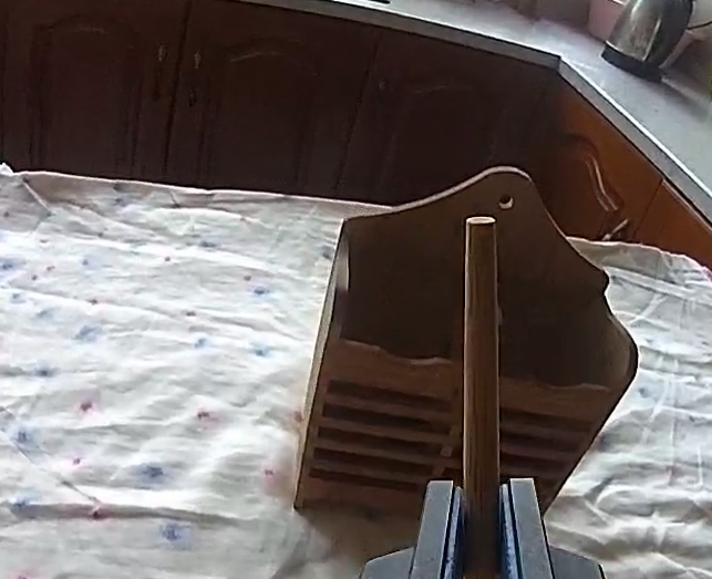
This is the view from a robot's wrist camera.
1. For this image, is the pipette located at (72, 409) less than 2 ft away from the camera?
I can't tell, because I don't see any pipette.
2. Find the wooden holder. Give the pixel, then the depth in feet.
(395, 375), 1 ft
